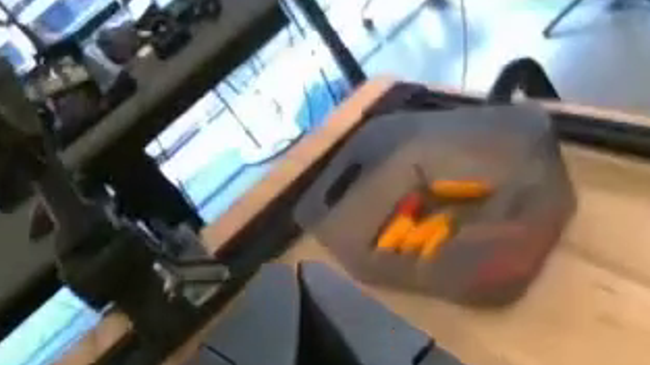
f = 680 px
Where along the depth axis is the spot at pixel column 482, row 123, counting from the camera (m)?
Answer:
Estimated at 0.568 m.
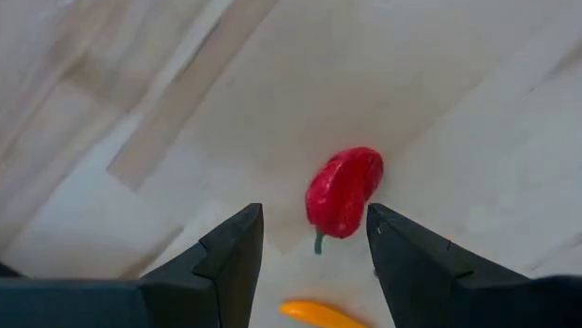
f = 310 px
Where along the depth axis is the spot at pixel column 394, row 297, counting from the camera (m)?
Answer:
Estimated at 0.084 m.
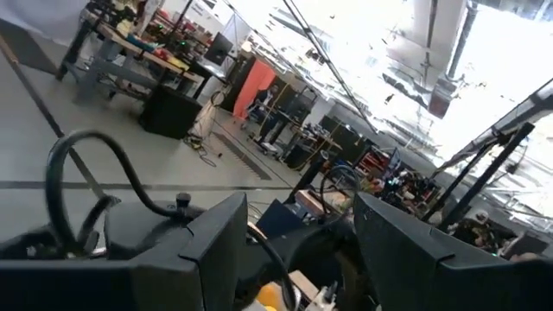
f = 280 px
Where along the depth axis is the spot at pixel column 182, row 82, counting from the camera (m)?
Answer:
Estimated at 3.799 m.
